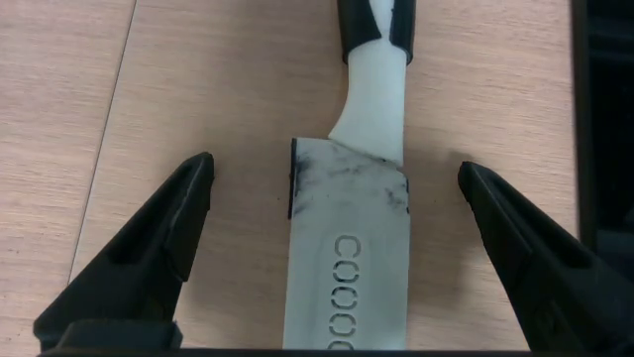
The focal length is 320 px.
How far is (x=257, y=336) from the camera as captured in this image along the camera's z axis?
13.0cm

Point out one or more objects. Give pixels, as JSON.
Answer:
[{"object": "smudged white blade", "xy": [346, 228]}]

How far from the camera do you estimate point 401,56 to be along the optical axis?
0.132 m

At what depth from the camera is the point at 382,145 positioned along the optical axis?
124 millimetres

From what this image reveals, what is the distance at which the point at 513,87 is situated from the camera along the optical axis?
0.147 metres

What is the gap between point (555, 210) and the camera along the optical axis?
0.138m

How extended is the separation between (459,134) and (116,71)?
16.1cm

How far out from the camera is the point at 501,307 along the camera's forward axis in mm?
132

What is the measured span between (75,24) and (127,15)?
2.4 centimetres

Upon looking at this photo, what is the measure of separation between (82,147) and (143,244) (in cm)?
8.9

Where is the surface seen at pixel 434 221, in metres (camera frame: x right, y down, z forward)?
(0.051, 0.018, 0.137)

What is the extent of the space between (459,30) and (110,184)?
0.569 feet

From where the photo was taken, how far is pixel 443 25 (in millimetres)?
151

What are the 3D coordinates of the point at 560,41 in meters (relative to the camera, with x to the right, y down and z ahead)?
(0.115, -0.065, 0.150)

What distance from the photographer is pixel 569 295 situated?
7.2cm
